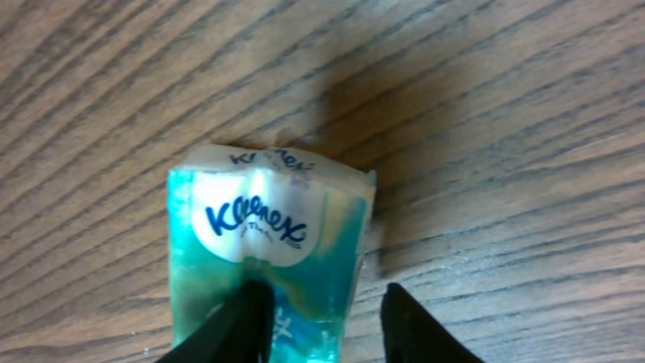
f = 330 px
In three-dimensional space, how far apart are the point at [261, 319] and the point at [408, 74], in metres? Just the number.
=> 0.07
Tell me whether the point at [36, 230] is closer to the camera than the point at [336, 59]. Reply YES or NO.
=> NO
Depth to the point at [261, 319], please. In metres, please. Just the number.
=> 0.08
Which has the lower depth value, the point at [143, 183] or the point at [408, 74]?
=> point at [408, 74]
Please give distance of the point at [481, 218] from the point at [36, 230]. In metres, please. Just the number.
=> 0.15
